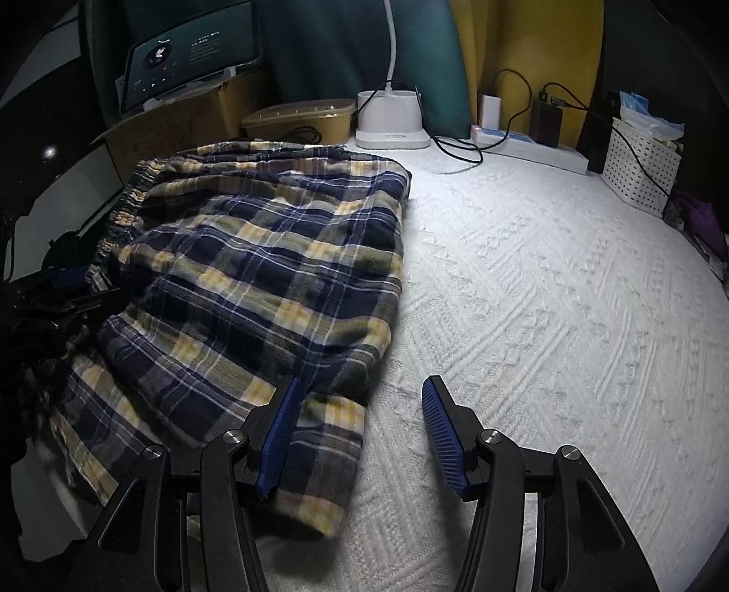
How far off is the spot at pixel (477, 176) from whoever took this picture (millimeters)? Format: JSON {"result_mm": 264}
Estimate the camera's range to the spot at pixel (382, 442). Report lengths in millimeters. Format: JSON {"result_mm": 111}
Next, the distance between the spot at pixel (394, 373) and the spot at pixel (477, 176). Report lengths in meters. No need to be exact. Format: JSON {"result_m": 0.25}
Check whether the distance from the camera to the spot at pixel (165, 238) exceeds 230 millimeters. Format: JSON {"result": false}
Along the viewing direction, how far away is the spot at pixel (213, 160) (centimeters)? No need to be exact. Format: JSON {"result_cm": 18}
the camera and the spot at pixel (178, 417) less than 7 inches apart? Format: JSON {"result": true}
